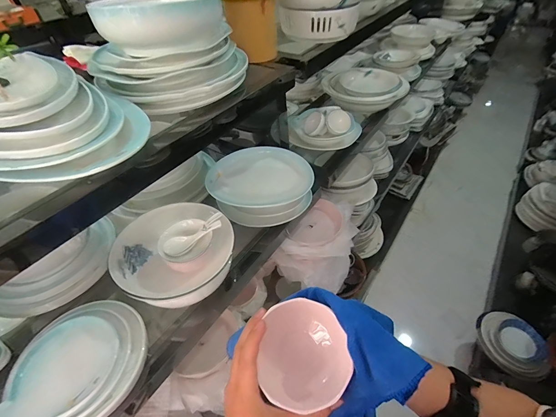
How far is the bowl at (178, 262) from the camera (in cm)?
67.1
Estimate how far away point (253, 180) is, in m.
0.837
